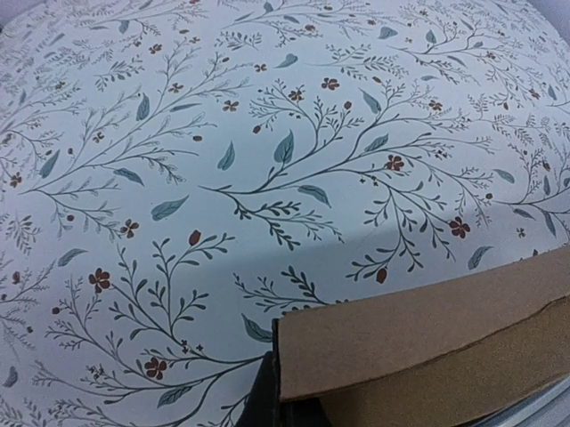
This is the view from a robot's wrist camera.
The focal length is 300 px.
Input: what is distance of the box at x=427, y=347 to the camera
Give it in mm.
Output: Looks like 78 millimeters.
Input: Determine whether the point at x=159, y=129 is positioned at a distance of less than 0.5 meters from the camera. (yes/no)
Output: yes
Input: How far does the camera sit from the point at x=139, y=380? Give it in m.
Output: The point at x=139, y=380 sits about 0.170 meters away.
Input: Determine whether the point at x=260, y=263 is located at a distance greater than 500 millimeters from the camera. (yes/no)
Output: no
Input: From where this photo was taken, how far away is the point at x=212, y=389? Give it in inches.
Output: Estimated at 6.7 inches.
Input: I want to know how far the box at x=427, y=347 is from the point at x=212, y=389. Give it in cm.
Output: Close to 14.9 centimeters.
